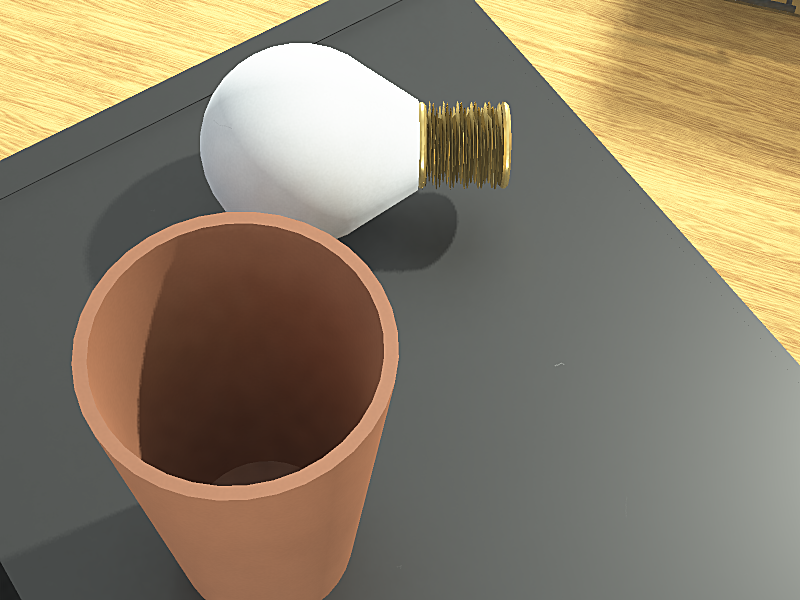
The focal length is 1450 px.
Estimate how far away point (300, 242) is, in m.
0.314
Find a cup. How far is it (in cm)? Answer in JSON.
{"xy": [242, 396], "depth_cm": 36.9}
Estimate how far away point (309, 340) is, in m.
0.343
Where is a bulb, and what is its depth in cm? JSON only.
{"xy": [338, 140], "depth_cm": 39.4}
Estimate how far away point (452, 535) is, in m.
0.393
